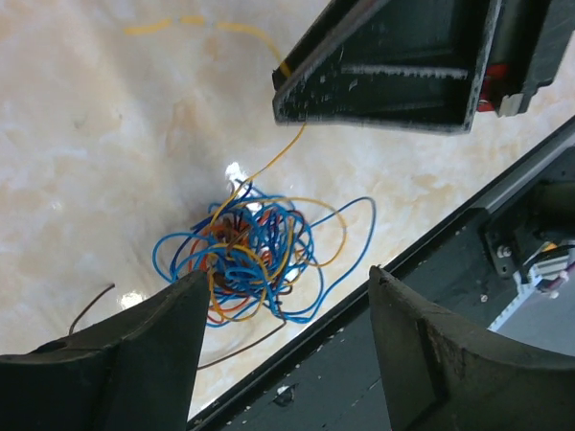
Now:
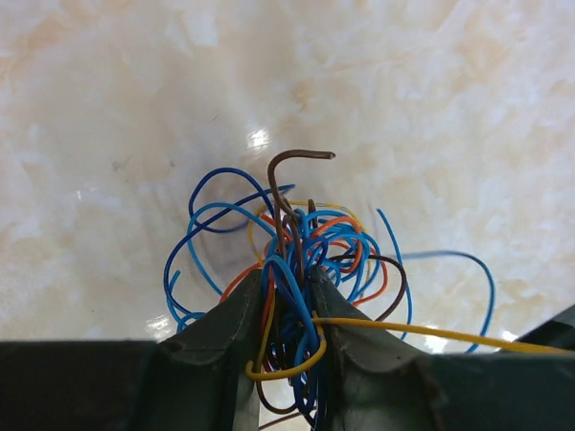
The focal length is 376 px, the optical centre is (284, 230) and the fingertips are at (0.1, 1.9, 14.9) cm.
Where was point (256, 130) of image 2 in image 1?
[181, 82]
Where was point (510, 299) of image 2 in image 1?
[424, 190]
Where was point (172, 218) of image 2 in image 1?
[131, 159]
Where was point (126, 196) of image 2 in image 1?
[90, 147]
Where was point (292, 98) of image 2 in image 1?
[205, 51]
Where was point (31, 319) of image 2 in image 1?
[37, 252]
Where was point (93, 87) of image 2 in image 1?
[45, 65]
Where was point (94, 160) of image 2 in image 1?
[59, 122]
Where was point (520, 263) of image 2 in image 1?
[427, 160]
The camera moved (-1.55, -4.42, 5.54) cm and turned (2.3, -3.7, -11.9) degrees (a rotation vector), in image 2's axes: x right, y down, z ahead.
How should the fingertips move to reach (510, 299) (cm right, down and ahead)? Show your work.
In image 1: (424, 190)
Lens distortion: small
Corrected for the turn = (424, 190) rotated by (-2.3, 3.7, 11.9) degrees = (456, 237)
Parallax in y = 237 - 299 = -62 px
Pixels from centre = 237 - 230 = 7 px
Depth = (focal length * move down - pixels from centre * move ahead) / parallax = (376 * (-4.42) - 7 * 5.54) / (-62) = (-1661.92 - 38.78) / (-62) = -1700.7 / (-62) = 27.4 cm
Right of the camera ≈ 16.7 cm
Down from the camera ≈ 5.1 cm
From the fingertips = (right, down, depth) - fingertips = (16.7, 5.1, 27.4) - (0.1, 1.9, 14.9) = (16.6, 3.2, 12.5) cm
Between the fingers? no
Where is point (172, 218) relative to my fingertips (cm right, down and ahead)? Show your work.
In image 1: (131, 159)
Lens distortion: small
Corrected for the turn = (131, 159) rotated by (-2.3, 3.7, 11.9) degrees = (175, 149)
Parallax in y = 149 - 218 = -69 px
Pixels from centre = 149 - 230 = -81 px
Depth = (focal length * move down - pixels from centre * move ahead) / parallax = (376 * (-4.42) - (-81) * 5.54) / (-69) = (-1661.92 - (-448.74)) / (-69) = -1213.18 / (-69) = 17.6 cm
Right of the camera = (x - centre x) * depth / focal length = (172 - 284) * 17.6 / 376 = -5.2 cm
Down from the camera = (y - centre y) * depth / focal length = (218 - 230) * 17.6 / 376 = -0.6 cm
From the fingertips = (right, down, depth) - fingertips = (-5.2, -0.6, 17.6) - (0.1, 1.9, 14.9) = (-5.3, -2.5, 2.7) cm
Between the fingers? no
